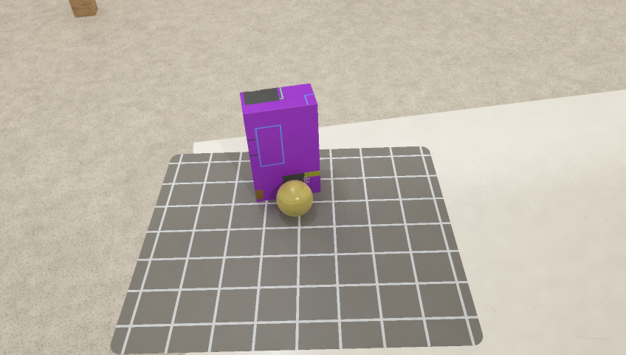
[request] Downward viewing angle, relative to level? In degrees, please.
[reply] 42°
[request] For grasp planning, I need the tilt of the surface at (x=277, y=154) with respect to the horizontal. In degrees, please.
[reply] 90°
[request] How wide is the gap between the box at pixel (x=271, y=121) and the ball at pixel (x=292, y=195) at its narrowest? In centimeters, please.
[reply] 0.5 centimetres
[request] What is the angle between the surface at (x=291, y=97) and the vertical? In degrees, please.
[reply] 90°
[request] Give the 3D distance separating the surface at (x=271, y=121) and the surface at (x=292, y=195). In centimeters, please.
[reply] 11.6 centimetres
